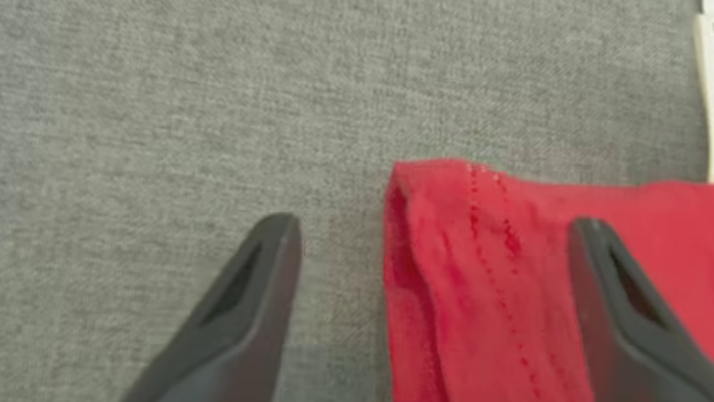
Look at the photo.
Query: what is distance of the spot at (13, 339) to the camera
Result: 0.113 meters
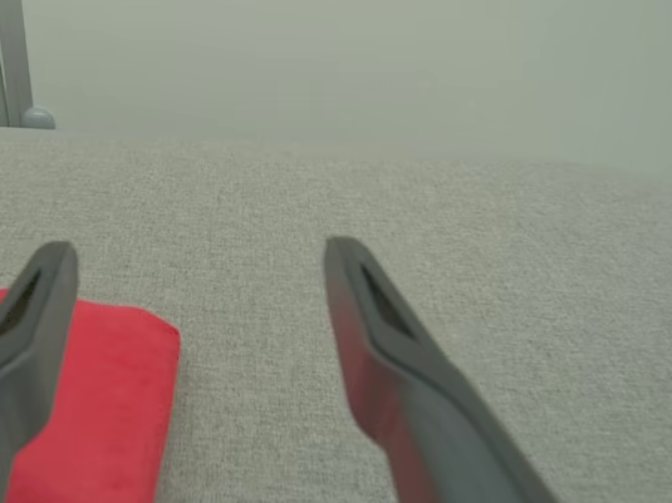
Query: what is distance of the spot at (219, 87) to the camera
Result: 0.721 meters
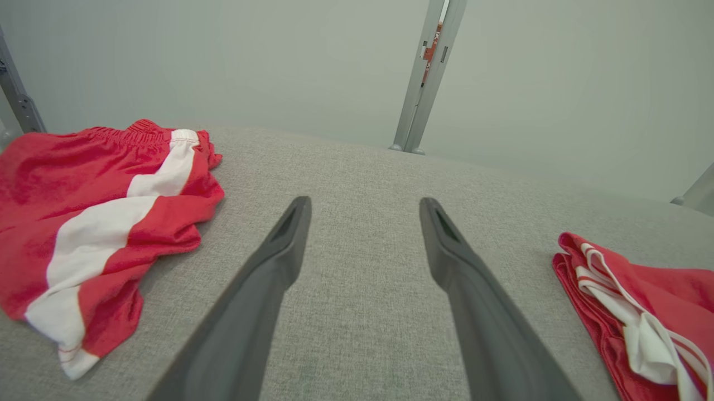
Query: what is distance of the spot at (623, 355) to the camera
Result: 0.173 meters
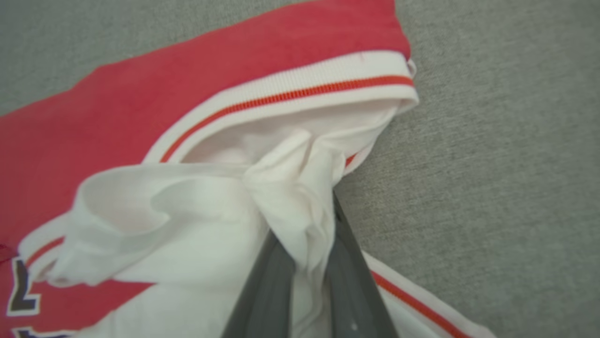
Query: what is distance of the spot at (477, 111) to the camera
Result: 0.091 meters
